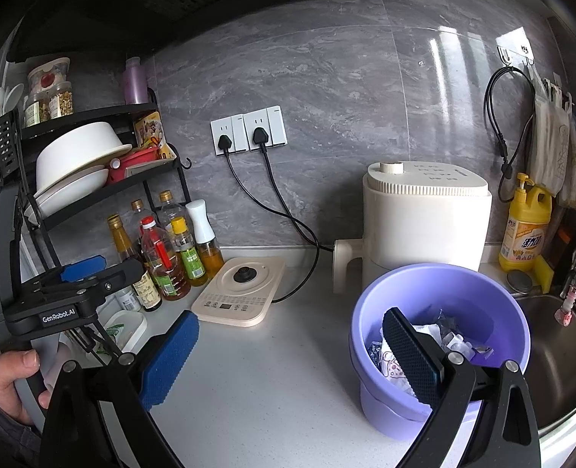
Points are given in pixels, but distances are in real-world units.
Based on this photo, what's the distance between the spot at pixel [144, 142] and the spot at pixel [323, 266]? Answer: 23.3 in
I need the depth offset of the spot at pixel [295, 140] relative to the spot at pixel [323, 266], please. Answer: -3.9 in
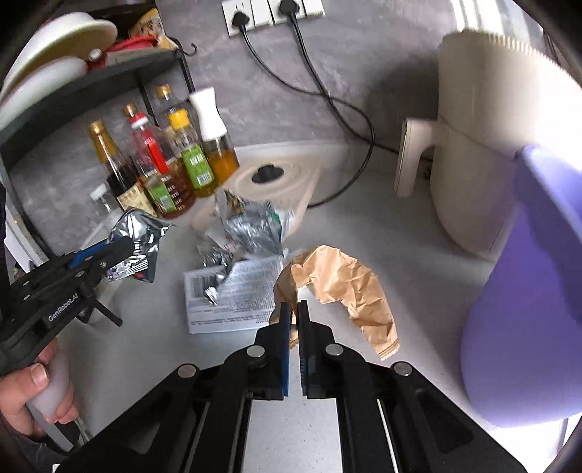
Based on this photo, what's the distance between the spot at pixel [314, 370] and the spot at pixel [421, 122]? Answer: 10.7 in
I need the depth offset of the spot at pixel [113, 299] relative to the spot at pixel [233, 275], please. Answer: 3.1 in
